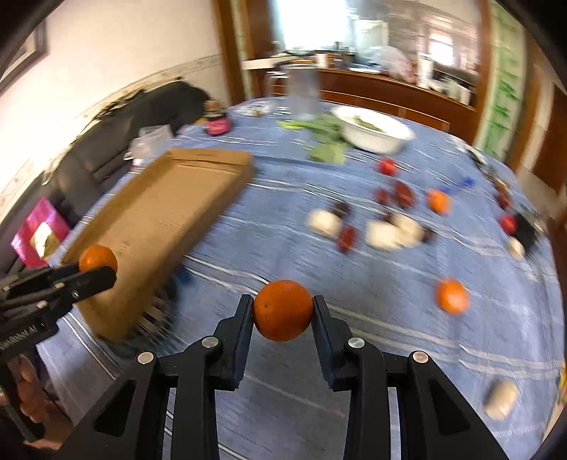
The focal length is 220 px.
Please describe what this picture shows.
A table with a blue patterned cloth holds a shallow brown container, a white bowl and scattered round, fruit-like items, with black grippers reaching in from the edges.

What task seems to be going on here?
Picking up and sorting fruit

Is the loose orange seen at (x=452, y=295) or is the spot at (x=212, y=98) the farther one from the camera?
The spot at (x=212, y=98)

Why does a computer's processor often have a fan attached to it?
The fan moves heat away so the processor doesn't overheat.

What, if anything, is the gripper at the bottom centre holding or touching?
It is holding a round orange fruit between its two black fingers.

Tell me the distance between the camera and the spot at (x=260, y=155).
~327 mm

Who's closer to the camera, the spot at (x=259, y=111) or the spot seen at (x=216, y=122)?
The spot seen at (x=216, y=122)

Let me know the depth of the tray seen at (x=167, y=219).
~278 mm

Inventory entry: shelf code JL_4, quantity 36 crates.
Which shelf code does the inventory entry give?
JL_4

